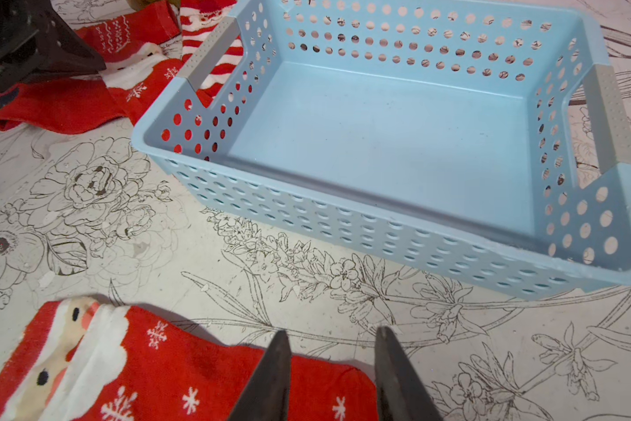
Q1. does the tool need to go right to center on the blue basket seen at (381, 134)
Reply YES or NO.
A1. YES.

Q2. Along the approach direction, how far is the blue basket seen at (381, 134) past the fingertips (inches)? Round it.
A2. I'd say 8 inches.

Q3. I want to touch the Santa-faced snowflake sock seen at (147, 384). How should I move, in my own frame (inches)? Round it.
A3. The move is 5 inches to the left, 4 inches down and 2 inches forward.

Q4. Which one, up or down in the camera frame, makes the tool point straight at the red fabric seen at (27, 351)?
A4. Down from the camera's view.

Q5. To grab the red fabric seen at (27, 351), do I steer left or right?
A5. My answer: left.

